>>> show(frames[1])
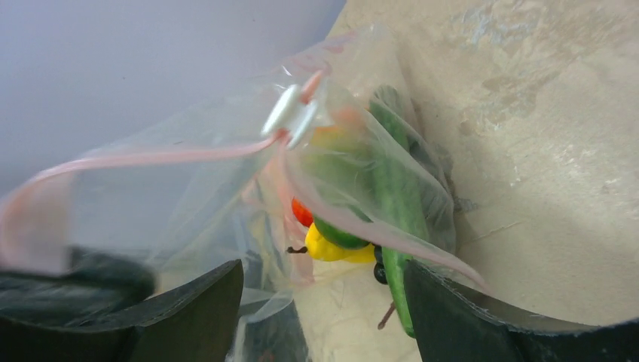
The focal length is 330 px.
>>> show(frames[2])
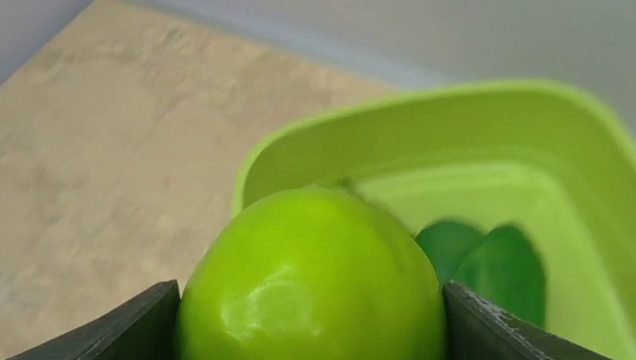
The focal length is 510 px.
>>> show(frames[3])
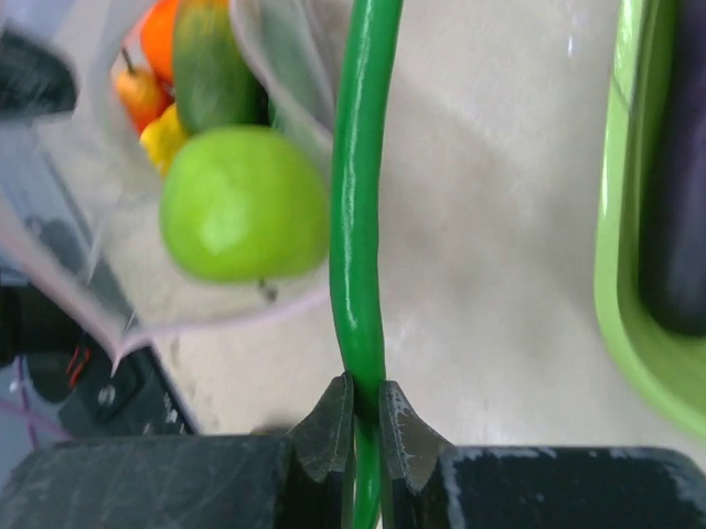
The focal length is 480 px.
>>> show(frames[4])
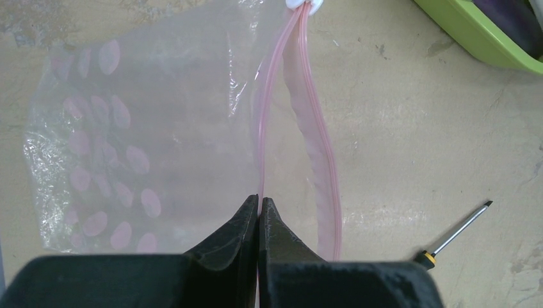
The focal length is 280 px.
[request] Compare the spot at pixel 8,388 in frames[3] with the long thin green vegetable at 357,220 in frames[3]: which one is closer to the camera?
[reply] The long thin green vegetable at 357,220 in frames[3]
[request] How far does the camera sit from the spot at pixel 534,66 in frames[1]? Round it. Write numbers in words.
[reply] Nine inches
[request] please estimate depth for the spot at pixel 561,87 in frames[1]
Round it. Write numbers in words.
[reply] Eight inches
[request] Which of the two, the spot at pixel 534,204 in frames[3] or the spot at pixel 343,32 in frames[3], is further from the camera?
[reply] The spot at pixel 343,32 in frames[3]
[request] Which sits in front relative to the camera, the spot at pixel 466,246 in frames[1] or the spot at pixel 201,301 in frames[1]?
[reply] The spot at pixel 201,301 in frames[1]
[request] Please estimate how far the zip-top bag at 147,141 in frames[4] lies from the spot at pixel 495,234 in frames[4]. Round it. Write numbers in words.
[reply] Eighteen inches
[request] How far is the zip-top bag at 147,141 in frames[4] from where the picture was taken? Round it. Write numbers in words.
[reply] Thirteen inches
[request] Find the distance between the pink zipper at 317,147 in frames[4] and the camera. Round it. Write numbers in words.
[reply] Thirteen inches
